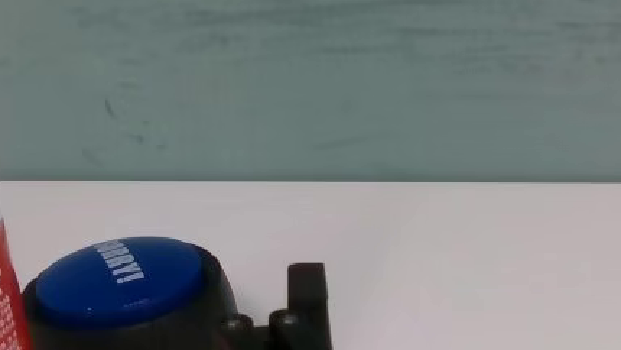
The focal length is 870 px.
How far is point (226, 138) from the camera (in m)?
0.526
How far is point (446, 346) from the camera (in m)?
0.336
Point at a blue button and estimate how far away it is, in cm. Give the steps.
Location: (117, 282)
Opposite edges: (37, 295), (201, 270)
Span in pixels = sqrt((201 - 37)**2 + (295 - 270)**2) = 166 px
Actual span ~ 6.2 cm
Distance from the camera = focal length * actual span / span in pixels = 870 * 6.2 / 166 = 32.5 cm
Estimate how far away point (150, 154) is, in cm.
54.4
